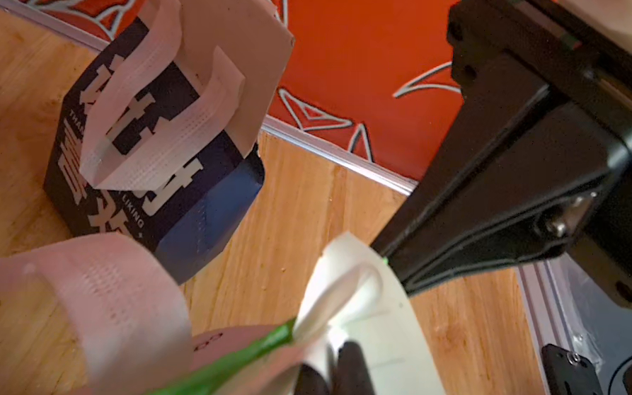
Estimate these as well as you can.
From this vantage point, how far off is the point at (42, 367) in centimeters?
33.8 centimeters
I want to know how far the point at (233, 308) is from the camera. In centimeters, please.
42.1 centimeters
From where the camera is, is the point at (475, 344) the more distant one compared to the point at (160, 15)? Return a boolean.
True
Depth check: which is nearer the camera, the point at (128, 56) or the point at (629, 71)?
The point at (629, 71)
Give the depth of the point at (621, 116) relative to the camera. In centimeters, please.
12.8 centimeters
